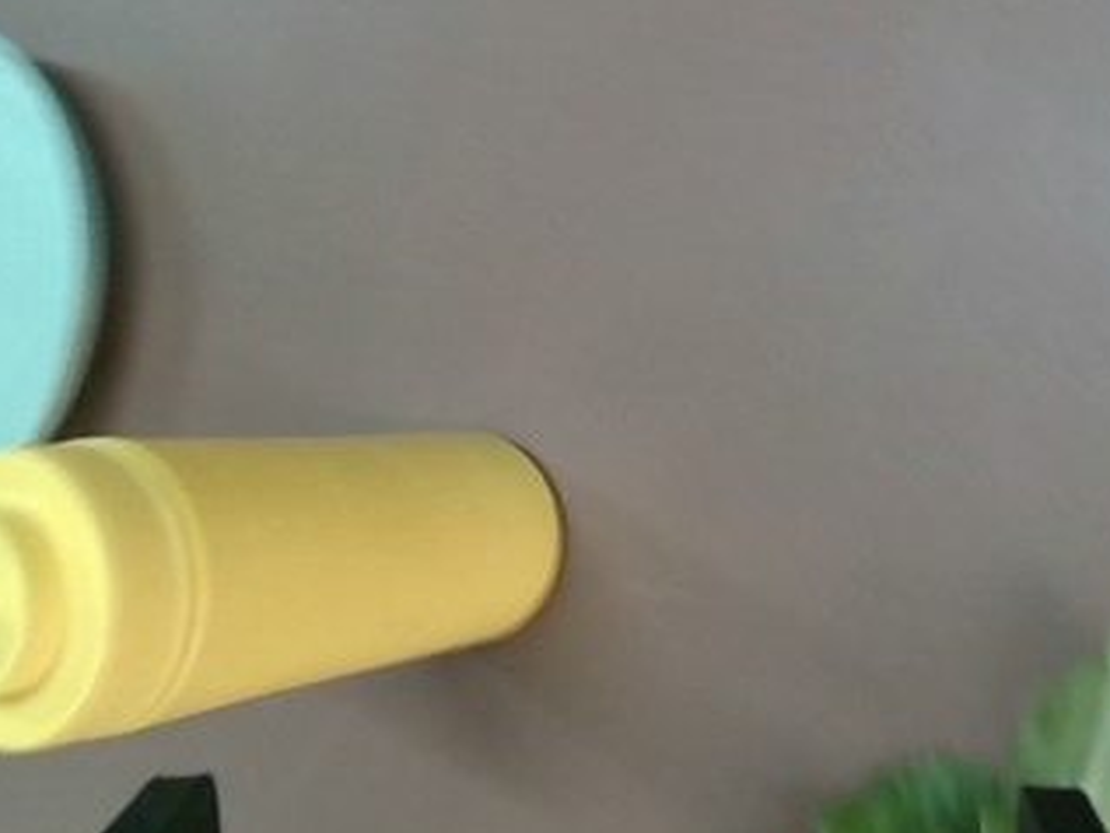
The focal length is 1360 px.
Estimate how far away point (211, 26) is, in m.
0.478
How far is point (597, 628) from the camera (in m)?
0.396
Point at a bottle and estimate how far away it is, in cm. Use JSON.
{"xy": [92, 589], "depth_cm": 25.9}
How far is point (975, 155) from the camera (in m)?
0.356
